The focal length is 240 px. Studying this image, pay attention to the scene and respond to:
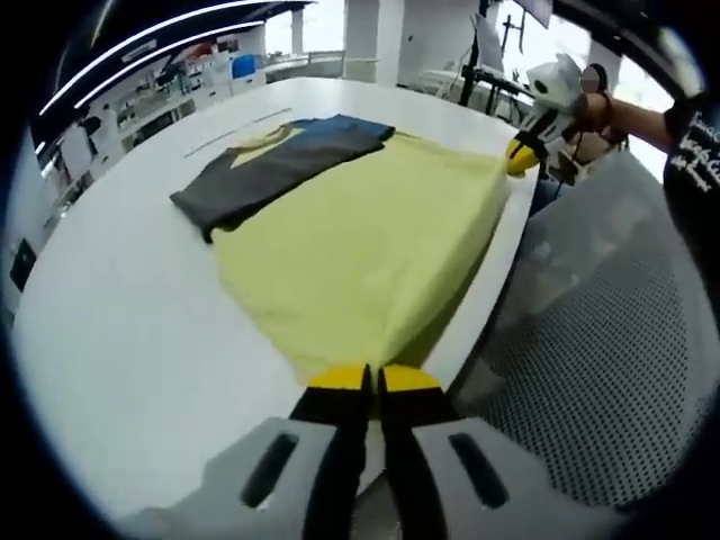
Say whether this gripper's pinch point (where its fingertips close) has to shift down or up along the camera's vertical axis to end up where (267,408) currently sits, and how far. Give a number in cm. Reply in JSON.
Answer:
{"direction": "down", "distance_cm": 4.2}

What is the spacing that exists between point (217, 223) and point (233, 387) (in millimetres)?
163

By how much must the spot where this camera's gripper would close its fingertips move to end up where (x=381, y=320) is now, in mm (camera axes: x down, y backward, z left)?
(-17, -17, -9)

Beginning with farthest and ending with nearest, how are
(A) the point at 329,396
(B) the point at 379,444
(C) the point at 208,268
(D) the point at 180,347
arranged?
(C) the point at 208,268, (D) the point at 180,347, (B) the point at 379,444, (A) the point at 329,396

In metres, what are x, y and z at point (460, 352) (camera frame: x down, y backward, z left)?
(0.062, -0.151, -0.063)

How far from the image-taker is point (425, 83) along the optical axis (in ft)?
7.69

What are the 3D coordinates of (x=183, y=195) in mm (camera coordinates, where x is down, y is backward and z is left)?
(-95, -242, 258)

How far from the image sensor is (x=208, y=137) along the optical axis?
393mm

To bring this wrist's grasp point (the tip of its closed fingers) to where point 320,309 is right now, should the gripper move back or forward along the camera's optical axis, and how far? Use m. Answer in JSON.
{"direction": "forward", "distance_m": 0.024}

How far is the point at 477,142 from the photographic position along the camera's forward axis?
1.285 ft

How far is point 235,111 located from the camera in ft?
1.71

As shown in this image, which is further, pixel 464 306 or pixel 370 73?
pixel 370 73

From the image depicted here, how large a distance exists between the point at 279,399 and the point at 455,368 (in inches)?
4.65

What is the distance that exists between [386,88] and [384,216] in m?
0.75

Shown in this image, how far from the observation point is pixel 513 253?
212 millimetres

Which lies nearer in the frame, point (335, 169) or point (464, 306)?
point (464, 306)

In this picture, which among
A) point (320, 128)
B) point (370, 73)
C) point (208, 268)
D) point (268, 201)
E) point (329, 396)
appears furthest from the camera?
point (370, 73)

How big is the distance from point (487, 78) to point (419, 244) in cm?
83.0

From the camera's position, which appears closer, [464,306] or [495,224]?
[464,306]

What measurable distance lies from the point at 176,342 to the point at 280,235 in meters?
0.13

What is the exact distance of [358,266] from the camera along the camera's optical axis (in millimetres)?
172

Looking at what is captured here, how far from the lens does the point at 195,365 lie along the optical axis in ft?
0.42

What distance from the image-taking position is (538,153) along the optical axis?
0.762 feet

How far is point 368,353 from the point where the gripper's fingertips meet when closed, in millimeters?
2

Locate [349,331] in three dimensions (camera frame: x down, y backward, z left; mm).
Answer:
(40, -138, 13)

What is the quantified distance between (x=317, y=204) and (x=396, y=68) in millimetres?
4830

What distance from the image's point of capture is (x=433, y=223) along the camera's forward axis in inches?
7.97
